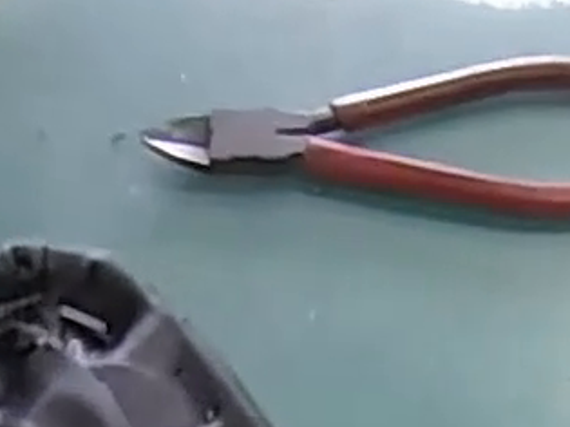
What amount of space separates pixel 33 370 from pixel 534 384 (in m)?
0.17

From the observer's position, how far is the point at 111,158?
0.39 metres

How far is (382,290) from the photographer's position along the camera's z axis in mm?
351

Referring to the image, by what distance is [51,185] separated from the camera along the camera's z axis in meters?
0.38

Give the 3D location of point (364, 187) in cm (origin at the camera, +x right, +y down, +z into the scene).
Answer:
(2.4, -0.8, 37.0)

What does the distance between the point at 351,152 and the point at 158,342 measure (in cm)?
16.2

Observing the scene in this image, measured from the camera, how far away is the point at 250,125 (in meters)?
0.38

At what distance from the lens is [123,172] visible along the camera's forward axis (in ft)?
1.25

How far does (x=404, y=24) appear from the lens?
1.372ft

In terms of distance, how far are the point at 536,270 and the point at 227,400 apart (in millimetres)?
165

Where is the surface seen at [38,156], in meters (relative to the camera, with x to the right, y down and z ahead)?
(-0.076, -0.017, 0.390)

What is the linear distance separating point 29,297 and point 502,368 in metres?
0.16

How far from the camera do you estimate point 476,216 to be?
14.48 inches

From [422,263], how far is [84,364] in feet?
0.53

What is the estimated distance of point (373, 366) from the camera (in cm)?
33.5

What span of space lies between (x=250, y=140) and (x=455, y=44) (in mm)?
83

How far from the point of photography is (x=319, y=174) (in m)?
0.37

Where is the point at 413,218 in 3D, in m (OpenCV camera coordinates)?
(0.038, 0.001, 0.366)
